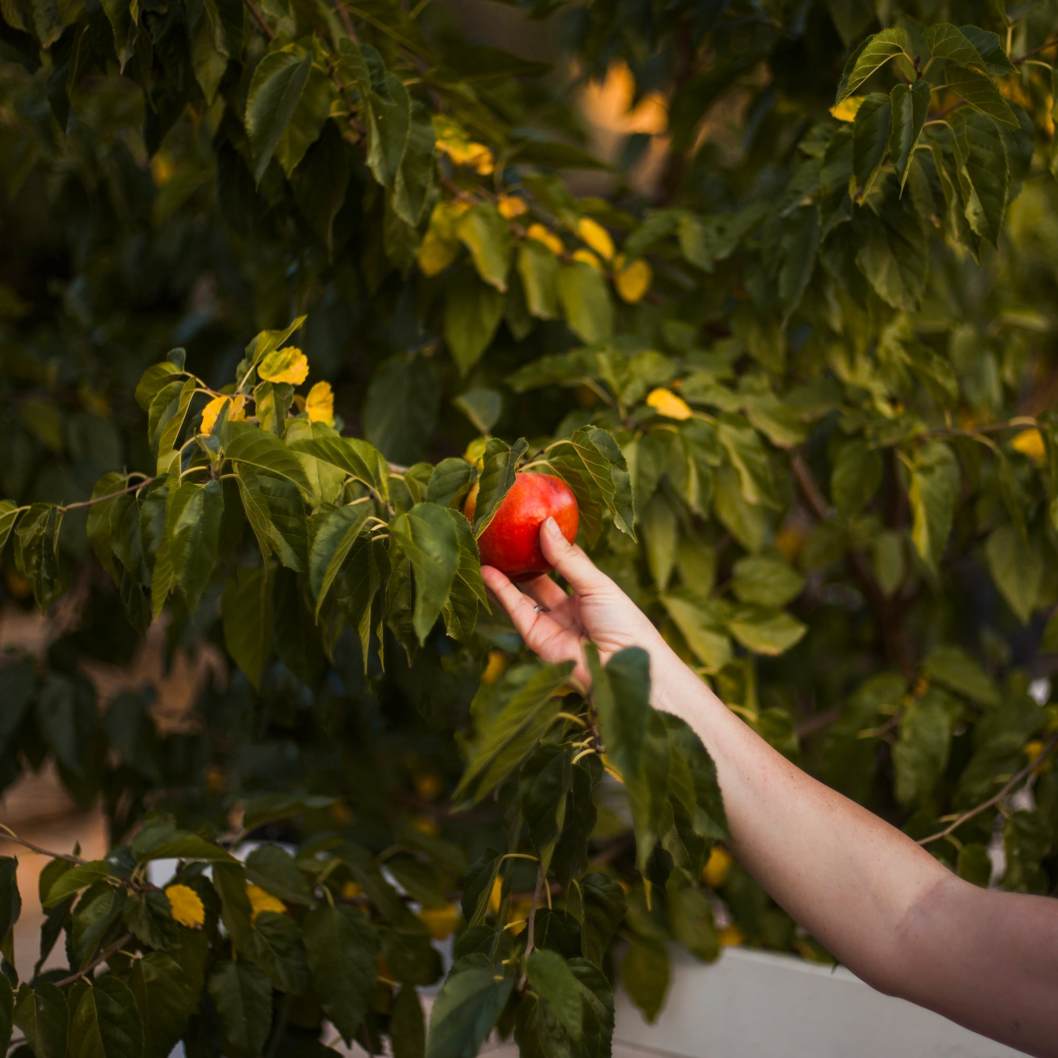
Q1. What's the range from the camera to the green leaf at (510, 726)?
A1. The depth is 25.6 inches.

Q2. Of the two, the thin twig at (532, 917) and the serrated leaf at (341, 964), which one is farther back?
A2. The serrated leaf is further away.

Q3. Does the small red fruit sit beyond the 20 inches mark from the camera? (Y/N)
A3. Y.

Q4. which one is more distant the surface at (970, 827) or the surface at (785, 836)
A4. I'd go with the surface at (970, 827).

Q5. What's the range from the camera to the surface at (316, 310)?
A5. It's roughly 47.5 inches from the lens.

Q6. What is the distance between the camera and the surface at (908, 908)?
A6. 30.2 inches.

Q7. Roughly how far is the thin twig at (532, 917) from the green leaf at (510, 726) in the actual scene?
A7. About 6.6 inches, straight-line.

